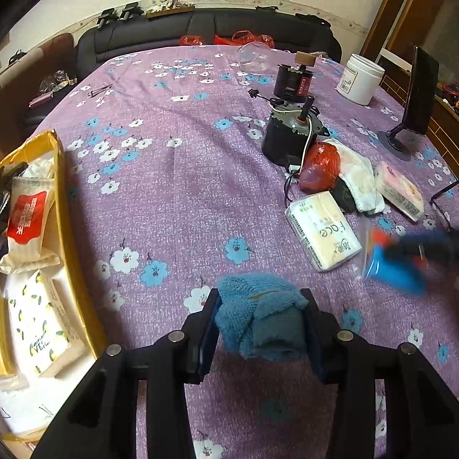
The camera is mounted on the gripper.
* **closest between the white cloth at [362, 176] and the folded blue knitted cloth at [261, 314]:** the folded blue knitted cloth
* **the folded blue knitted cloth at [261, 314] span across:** 4 cm
